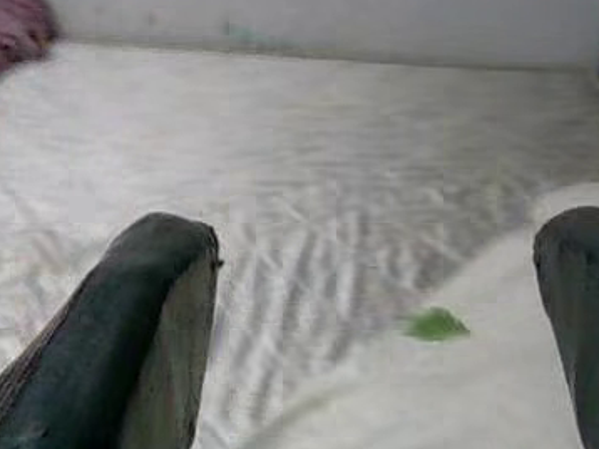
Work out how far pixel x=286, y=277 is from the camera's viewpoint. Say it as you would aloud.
Eight hundred eight millimetres

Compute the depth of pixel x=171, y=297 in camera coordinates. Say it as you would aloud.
Seventy-seven millimetres

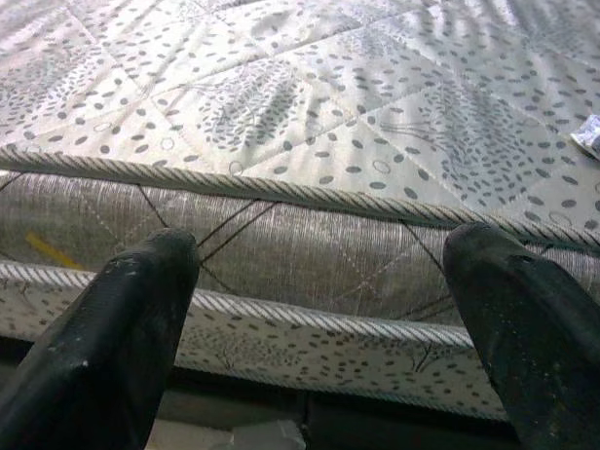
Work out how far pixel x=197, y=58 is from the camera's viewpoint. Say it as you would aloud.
Three hundred six millimetres

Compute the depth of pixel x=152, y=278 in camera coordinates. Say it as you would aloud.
Seventy-two millimetres

